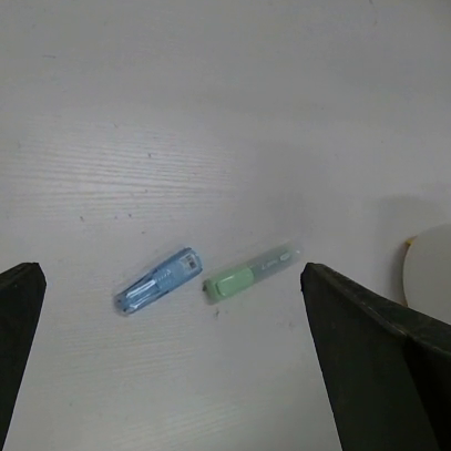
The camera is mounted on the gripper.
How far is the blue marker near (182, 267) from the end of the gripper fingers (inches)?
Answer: 9.5 in
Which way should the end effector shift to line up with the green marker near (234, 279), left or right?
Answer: Right
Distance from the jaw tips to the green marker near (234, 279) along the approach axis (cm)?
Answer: 13.6 cm
